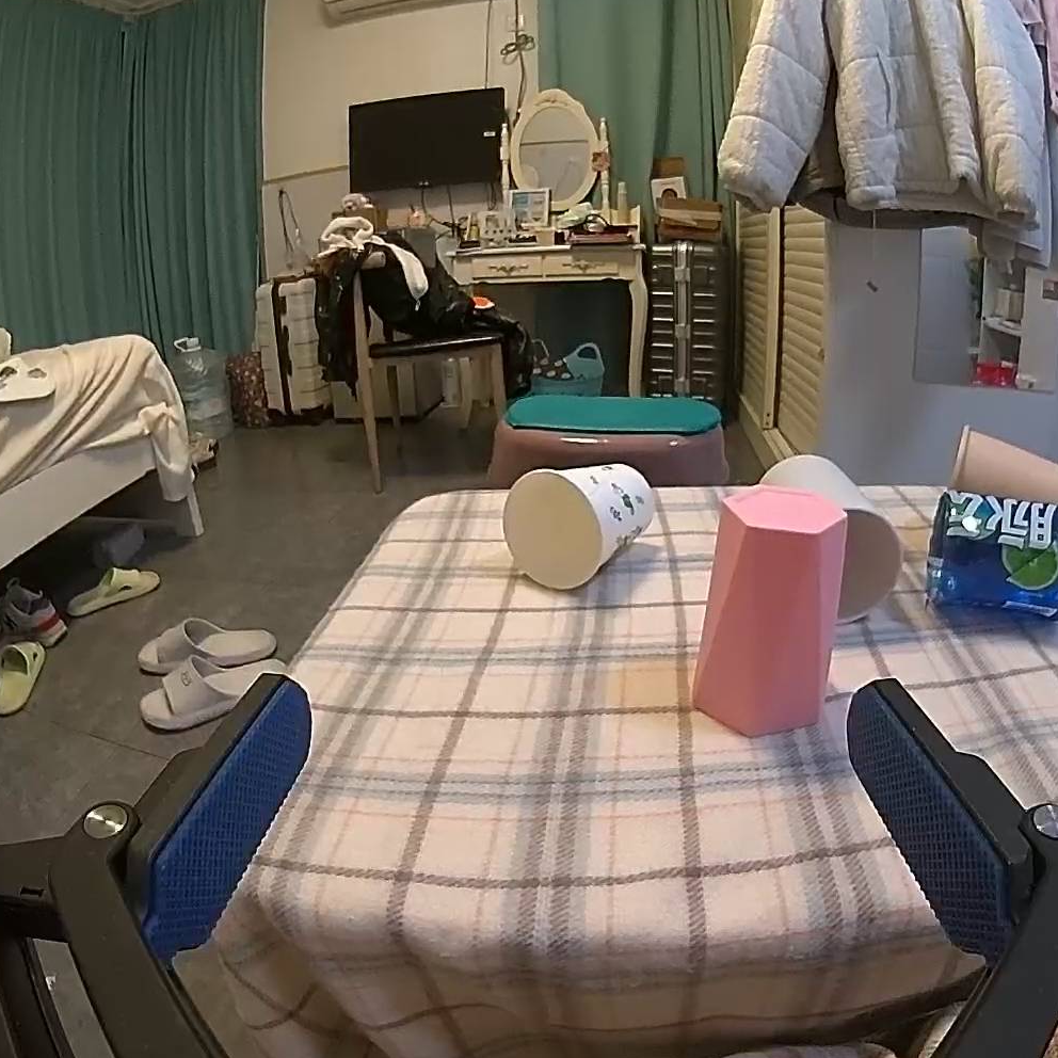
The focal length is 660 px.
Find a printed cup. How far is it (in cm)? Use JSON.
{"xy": [568, 523], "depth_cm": 37.4}
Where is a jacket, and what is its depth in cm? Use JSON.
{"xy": [882, 13], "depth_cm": 84.2}
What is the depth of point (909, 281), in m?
1.162
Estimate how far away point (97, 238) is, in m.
2.578
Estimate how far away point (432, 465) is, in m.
2.159
